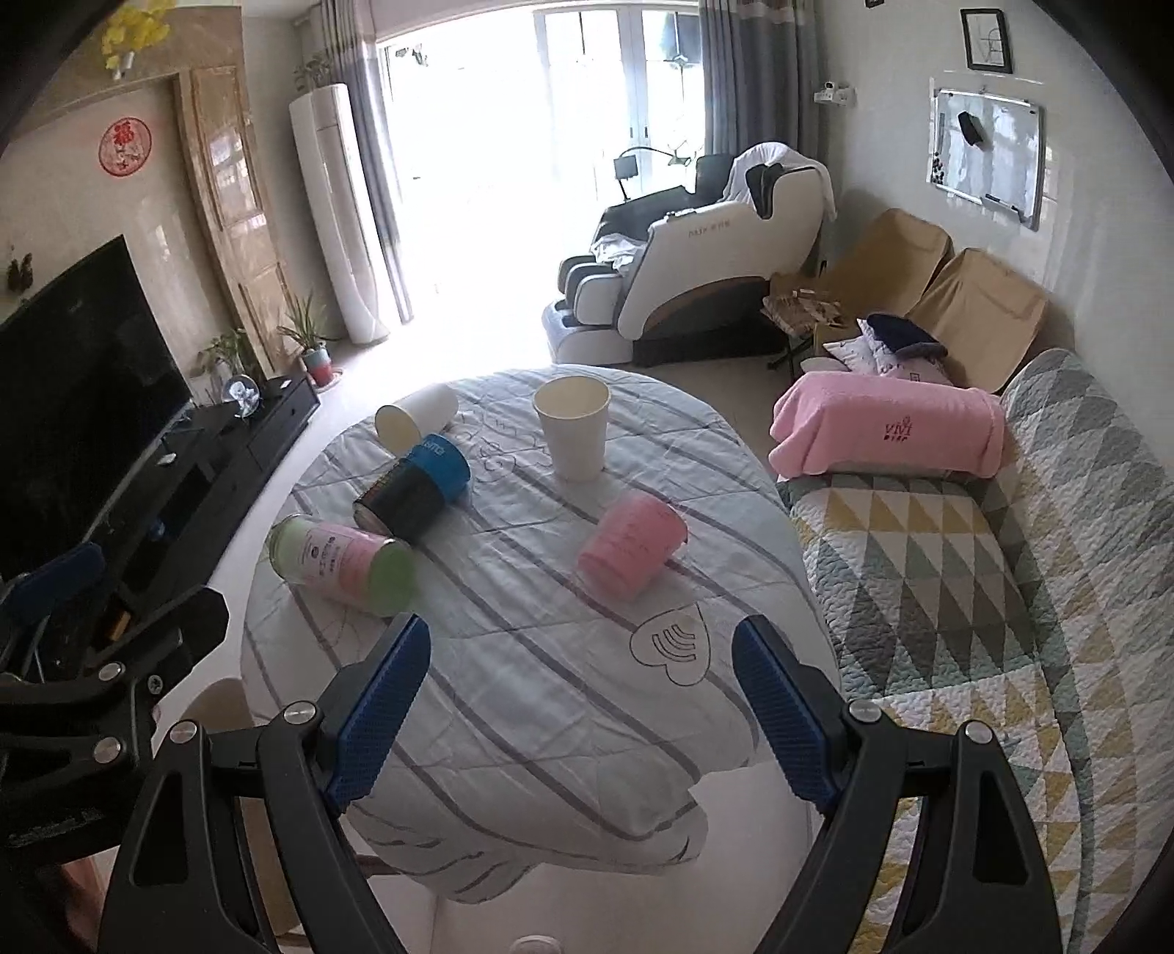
I need to know whether the pink plastic cup is narrow enough for fingers that open to 37 millimetres. Is it?
A. Yes B. No
B. No
To drag the pink plastic cup across to the striped cloth at pixel x=552, y=737, does it go up or down in the image?
A. up B. down
B. down
